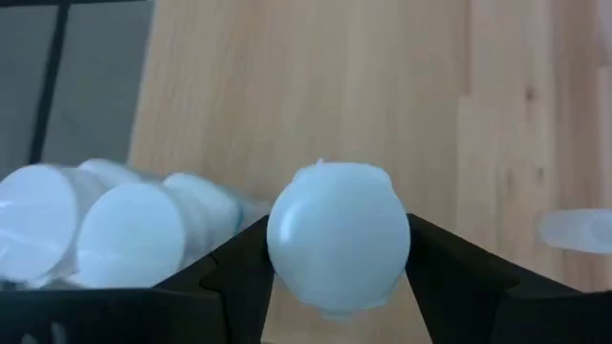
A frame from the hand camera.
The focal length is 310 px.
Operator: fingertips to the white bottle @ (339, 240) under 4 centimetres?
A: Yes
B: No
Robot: A
